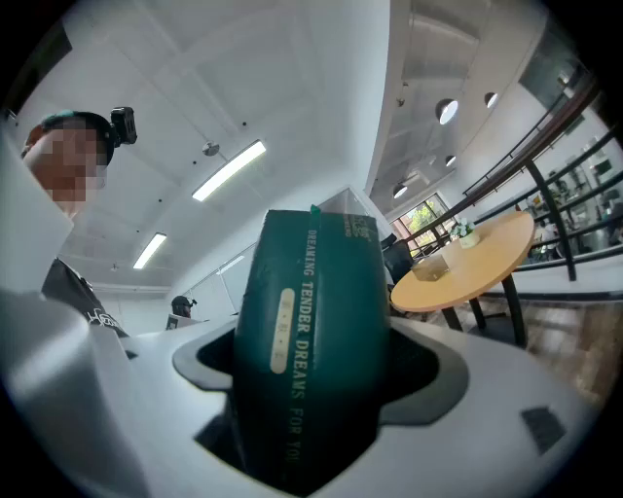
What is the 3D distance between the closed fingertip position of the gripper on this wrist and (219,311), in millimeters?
2968

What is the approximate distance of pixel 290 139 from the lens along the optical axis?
2.136m

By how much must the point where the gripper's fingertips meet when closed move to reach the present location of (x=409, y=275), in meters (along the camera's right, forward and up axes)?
(0.734, 0.861, -0.176)

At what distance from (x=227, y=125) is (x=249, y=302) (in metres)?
2.425

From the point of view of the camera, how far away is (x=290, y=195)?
2438 mm

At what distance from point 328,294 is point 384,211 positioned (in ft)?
15.787

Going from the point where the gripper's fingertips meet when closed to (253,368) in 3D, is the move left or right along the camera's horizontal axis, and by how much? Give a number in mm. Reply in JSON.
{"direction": "left", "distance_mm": 23}

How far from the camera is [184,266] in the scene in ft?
8.563

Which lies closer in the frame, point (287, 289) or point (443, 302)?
point (287, 289)

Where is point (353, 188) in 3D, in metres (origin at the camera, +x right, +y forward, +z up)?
(0.686, 2.265, 0.934)

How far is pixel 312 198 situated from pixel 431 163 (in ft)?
13.041

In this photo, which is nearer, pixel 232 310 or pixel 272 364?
pixel 272 364

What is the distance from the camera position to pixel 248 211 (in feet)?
8.310

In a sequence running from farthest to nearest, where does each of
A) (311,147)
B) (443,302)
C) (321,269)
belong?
1. (311,147)
2. (443,302)
3. (321,269)

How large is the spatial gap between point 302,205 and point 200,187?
1.499 meters

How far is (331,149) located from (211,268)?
3.170 metres

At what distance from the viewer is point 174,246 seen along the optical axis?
8.816 ft

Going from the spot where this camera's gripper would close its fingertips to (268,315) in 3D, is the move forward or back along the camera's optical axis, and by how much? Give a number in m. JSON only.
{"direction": "back", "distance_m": 0.035}

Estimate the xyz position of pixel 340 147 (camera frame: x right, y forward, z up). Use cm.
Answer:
(45.5, 208.7, 157.7)

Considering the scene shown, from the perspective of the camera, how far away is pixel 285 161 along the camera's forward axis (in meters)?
2.498

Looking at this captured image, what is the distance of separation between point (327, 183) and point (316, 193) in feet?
0.830

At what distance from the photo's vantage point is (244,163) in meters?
1.482

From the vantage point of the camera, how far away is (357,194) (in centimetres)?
223.9

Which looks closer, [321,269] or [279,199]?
[321,269]

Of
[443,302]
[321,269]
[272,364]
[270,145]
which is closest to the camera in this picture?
[272,364]

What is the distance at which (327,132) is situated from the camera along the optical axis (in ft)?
6.851

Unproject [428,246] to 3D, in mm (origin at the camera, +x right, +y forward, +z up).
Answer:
(3957, 4205, -50)
